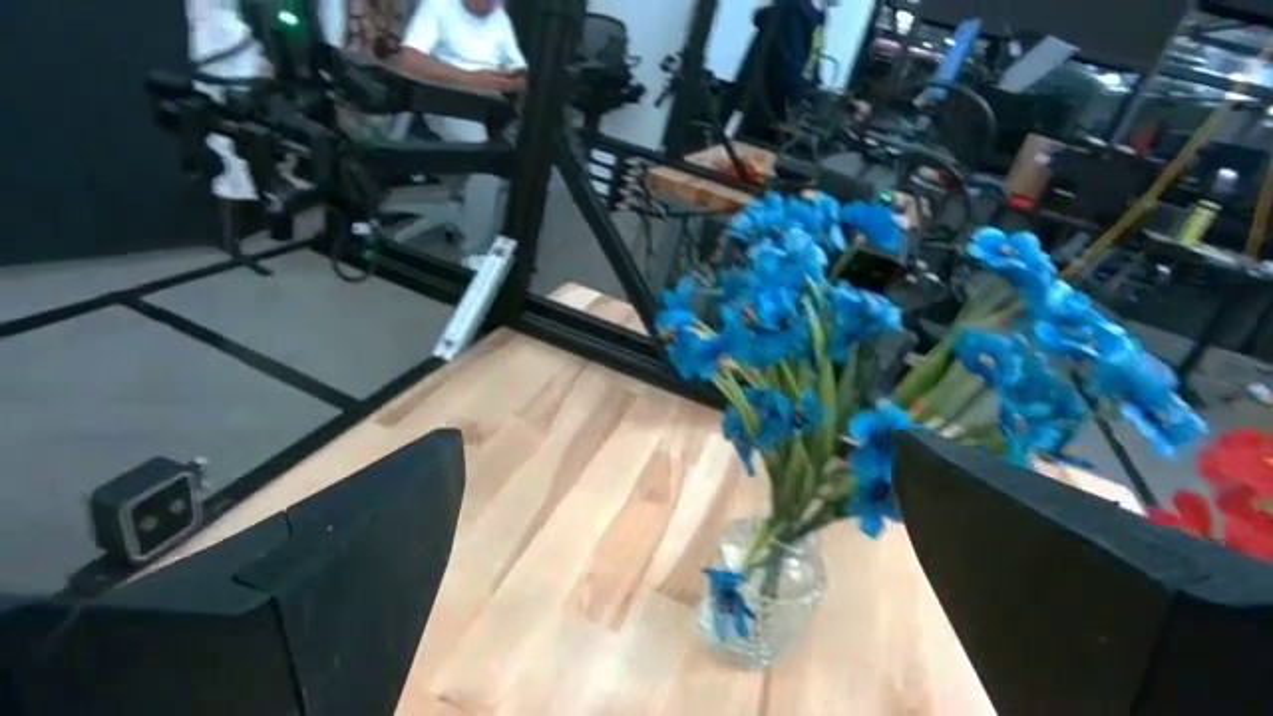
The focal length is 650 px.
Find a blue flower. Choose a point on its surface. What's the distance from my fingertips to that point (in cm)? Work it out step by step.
Where the fingertips would meet: pixel (697, 462), depth ≈ 10.9 cm
Blue flower: pixel (730, 613), depth ≈ 24.7 cm
Forward = object depth - fingertip depth = 24.7 - 10.9 = 13.8 cm
Right of the fingertips ≈ 2.6 cm
Down from the fingertips ≈ 8.1 cm
Total distance = √(forward² + right² + down²) = √(13.8² + 2.6² + 8.1²) = 16.2 cm
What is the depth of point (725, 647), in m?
0.430
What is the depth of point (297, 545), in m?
0.066
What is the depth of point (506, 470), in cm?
54.8
